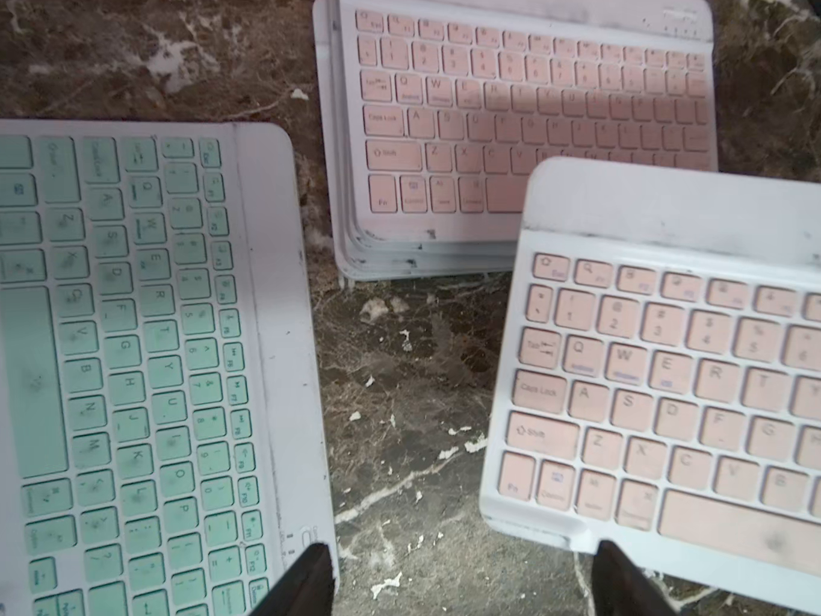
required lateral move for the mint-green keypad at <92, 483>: left
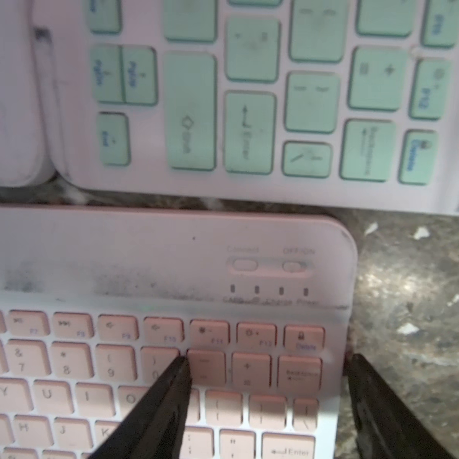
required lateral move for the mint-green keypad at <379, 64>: right
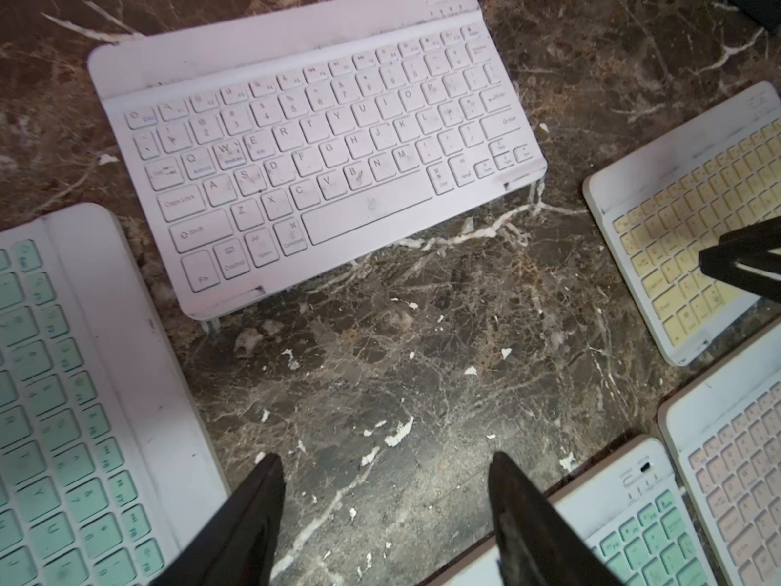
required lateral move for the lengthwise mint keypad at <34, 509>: left
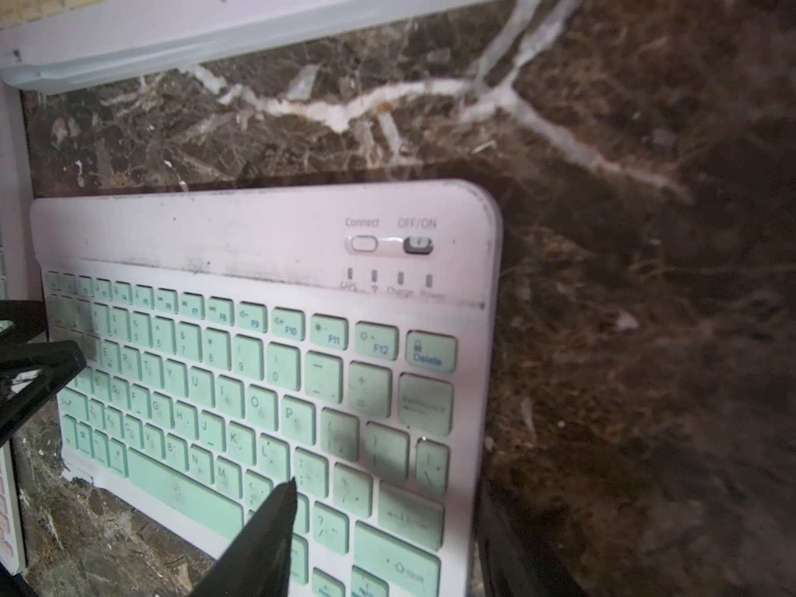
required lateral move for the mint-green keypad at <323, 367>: left
